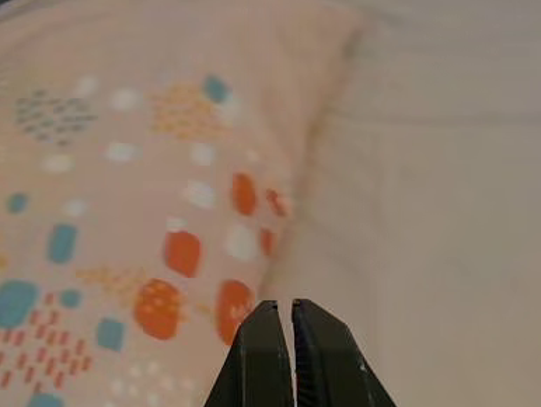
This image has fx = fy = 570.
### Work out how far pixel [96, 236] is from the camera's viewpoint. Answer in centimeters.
34.7cm

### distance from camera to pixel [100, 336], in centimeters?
31.0cm

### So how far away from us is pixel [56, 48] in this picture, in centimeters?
45.9cm

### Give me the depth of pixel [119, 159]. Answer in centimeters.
38.7cm

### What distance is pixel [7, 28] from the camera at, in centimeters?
47.7cm

